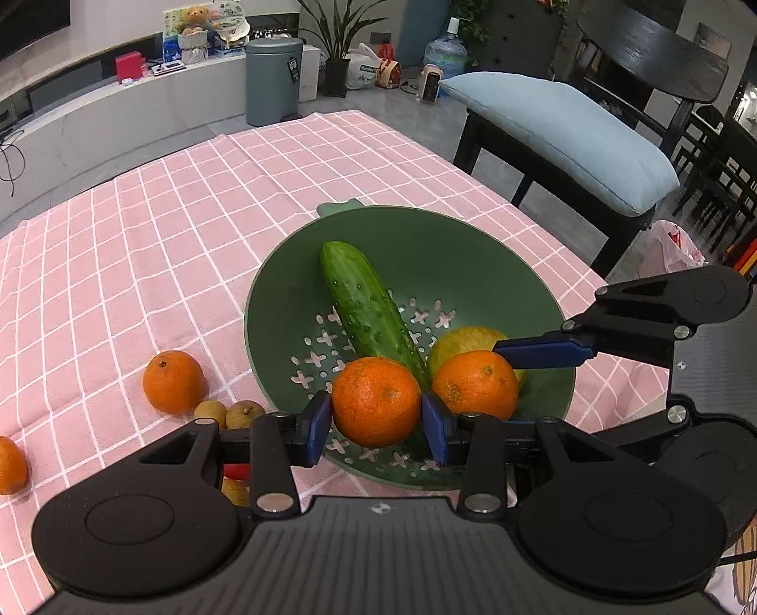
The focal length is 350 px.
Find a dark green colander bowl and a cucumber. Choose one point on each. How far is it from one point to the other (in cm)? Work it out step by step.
Dark green colander bowl: at (448, 276), depth ≈ 28.0 cm
Cucumber: at (374, 325), depth ≈ 21.6 cm
Gap across the image ≈ 6.9 cm
Depth gap = 28.0 − 21.6 = 6.4 cm
Straight-line distance = √(gap across the image² + depth gap²) = √(6.9² + 6.4²) = 9.4 cm
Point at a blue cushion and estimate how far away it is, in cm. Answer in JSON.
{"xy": [608, 159], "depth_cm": 42.2}
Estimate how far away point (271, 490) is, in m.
0.062
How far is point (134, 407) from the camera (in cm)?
20.1
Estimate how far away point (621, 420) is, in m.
0.280
